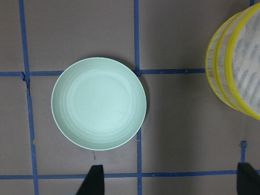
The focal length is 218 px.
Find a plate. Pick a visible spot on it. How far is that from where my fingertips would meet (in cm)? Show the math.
Where the fingertips would meet: pixel (169, 170), depth: about 16.0 cm
Plate: pixel (98, 103), depth: about 48.9 cm
Forward = object depth - fingertip depth = 48.9 - 16.0 = 32.9 cm
Right of the fingertips: about -13.2 cm
Down from the fingertips: about -3.2 cm
Distance = sqrt(forward^2 + right^2 + down^2) = sqrt(32.9^2 + (-13.2)^2 + (-3.2)^2) = 35.6 cm
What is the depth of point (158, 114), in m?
0.498
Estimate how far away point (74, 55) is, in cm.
47.8
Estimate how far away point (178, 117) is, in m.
0.499
